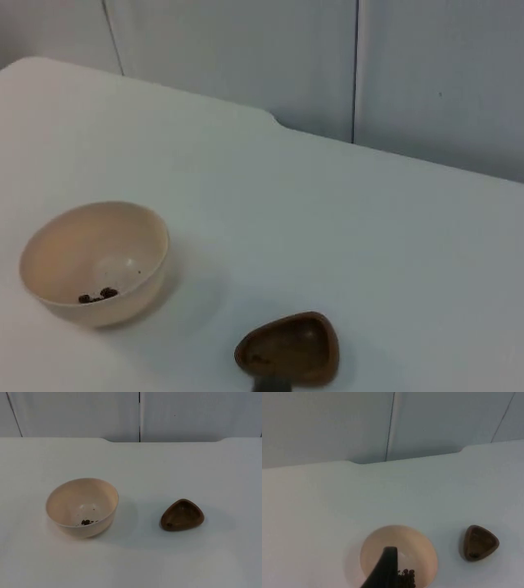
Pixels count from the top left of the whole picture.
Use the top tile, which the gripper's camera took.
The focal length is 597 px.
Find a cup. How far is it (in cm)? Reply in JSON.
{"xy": [290, 348], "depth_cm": 55.6}
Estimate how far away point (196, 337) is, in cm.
58.9
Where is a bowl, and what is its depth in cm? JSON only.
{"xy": [97, 259], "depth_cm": 65.9}
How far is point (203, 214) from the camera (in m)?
0.720
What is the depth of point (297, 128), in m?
0.860
